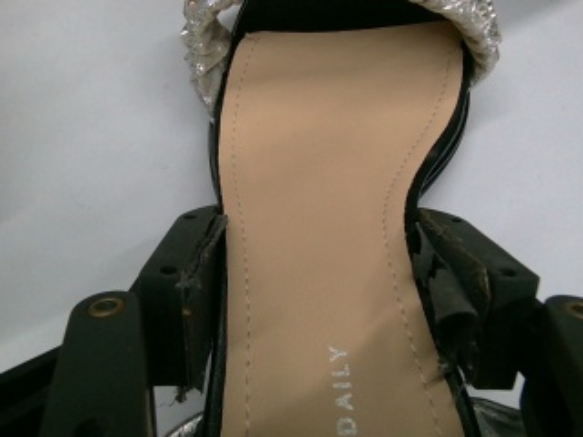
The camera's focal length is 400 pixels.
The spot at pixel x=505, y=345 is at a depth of seven centimetres.
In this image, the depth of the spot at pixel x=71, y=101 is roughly fourteen centimetres.
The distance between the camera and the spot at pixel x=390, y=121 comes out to eleven centimetres.
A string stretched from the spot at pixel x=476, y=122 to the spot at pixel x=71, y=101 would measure fifteen centimetres.
